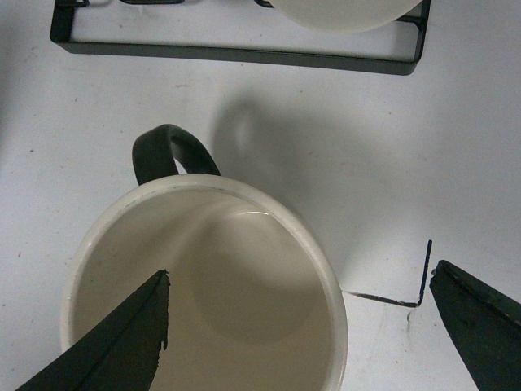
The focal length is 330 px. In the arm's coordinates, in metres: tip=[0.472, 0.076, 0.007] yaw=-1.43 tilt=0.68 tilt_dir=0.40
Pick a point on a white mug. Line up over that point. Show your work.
White mug: pixel (257, 322)
Where the gripper would land: (304, 258)
Error right in the image ≈ -0.025 m
Error up in the image ≈ -0.035 m
Image right, in the arm's axes = (cos(yaw), sin(yaw)) = (cos(-1.43), sin(-1.43)) = (0.140, -0.990)
Image up, in the arm's axes = (-sin(yaw), cos(yaw)) = (0.990, 0.140)
Move = error right × image right + error up × image up = -0.025 × (0.140, -0.990) + (-0.035) × (0.990, 0.140) = (-0.038, 0.020) m
Target = tip + move = (0.472, 0.076) + (-0.038, 0.020) = (0.434, 0.096) m
Length of the move = √((-0.038)² + 0.020²) = 0.043 m
Lined up before moving (within 0.02 m)? 0.043 ≥ 0.02, so no
